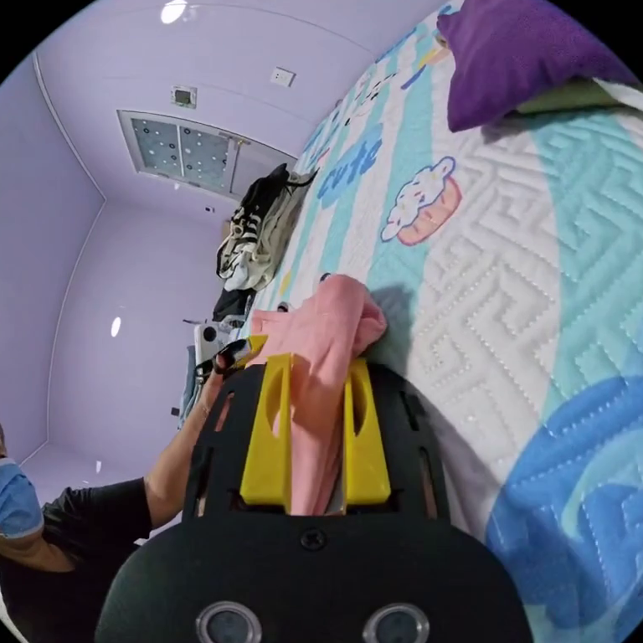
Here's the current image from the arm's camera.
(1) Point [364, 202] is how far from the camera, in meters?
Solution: Roughly 0.210 meters from the viewpoint.
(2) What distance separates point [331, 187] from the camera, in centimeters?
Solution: About 34.8 centimeters from the camera.
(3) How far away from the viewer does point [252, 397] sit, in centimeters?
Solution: Roughly 8.6 centimeters.
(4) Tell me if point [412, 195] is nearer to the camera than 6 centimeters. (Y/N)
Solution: N
